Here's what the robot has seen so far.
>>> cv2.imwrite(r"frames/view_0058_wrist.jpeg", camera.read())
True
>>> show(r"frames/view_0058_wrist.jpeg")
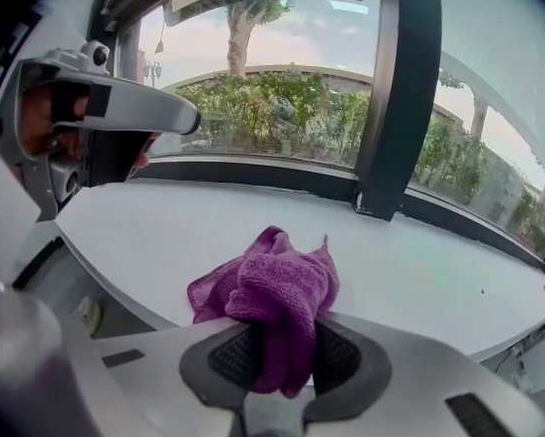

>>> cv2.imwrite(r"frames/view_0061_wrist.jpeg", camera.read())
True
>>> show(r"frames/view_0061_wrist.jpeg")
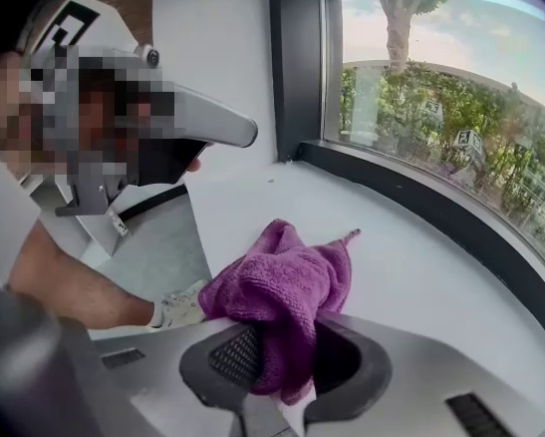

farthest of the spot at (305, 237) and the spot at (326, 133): the spot at (326, 133)
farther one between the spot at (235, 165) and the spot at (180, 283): the spot at (180, 283)
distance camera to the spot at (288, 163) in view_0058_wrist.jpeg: 345 millimeters
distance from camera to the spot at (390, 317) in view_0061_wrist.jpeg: 93 millimeters
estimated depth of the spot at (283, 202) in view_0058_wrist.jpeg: 292 millimeters
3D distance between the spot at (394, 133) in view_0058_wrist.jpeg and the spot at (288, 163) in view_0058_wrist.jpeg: 224 millimeters
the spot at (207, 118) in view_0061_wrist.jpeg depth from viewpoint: 83 millimeters
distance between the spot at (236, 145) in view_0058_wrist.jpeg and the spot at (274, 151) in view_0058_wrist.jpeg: 110 millimeters
